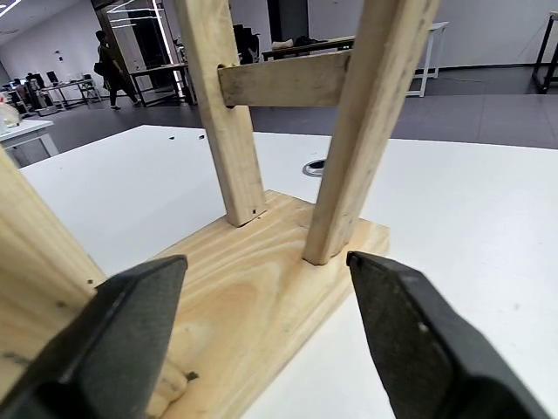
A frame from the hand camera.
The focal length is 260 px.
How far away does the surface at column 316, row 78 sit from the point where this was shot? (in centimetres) 14.3 cm.
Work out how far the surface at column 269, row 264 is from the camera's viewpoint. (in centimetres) 19.6 cm.
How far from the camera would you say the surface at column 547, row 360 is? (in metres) 0.136 m.
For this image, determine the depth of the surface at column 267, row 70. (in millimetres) 161 mm.
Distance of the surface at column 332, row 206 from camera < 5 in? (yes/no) No.
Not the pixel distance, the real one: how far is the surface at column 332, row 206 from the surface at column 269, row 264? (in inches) 2.6 in.
